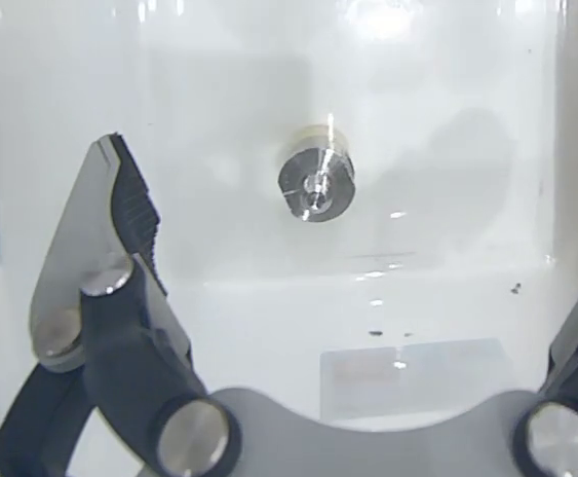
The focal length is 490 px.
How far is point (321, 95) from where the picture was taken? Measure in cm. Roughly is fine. 19 centimeters.
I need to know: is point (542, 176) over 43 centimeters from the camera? No.
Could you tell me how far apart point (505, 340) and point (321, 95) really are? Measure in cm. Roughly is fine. 14 centimeters.
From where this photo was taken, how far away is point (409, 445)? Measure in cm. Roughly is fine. 6 centimeters.
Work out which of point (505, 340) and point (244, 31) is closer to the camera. Point (244, 31).
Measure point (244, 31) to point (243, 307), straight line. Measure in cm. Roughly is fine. 12 centimeters.
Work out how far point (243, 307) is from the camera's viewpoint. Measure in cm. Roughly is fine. 23 centimeters.
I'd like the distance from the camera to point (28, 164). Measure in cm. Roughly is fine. 20 centimeters.
